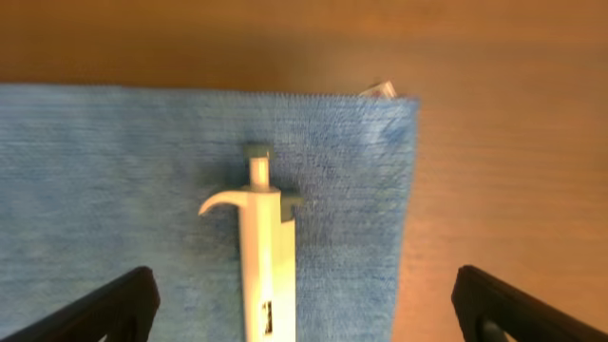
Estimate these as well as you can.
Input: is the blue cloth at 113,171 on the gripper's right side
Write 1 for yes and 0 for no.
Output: 0
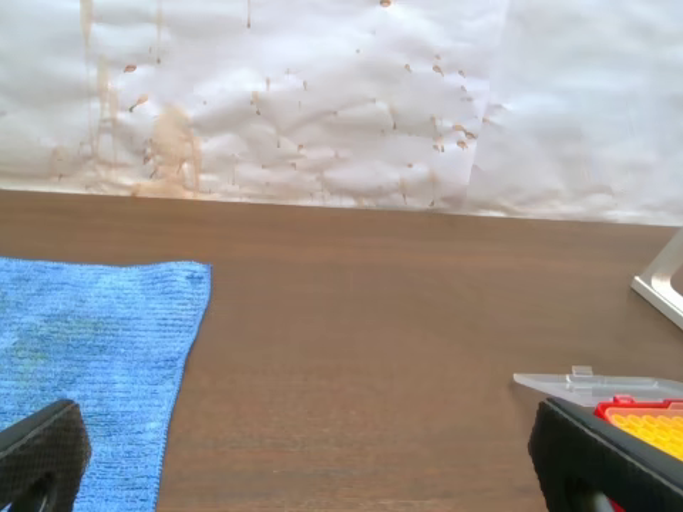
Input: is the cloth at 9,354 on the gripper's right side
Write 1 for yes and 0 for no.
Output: 0
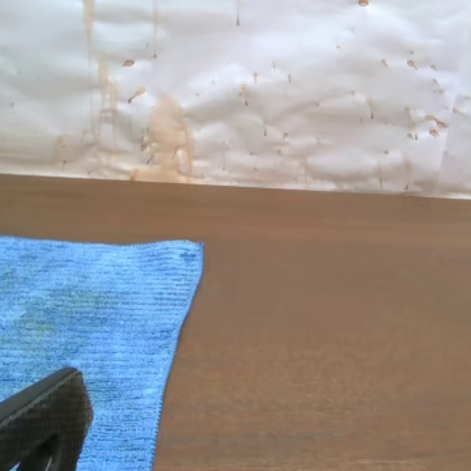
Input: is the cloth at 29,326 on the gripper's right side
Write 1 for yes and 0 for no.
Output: 0
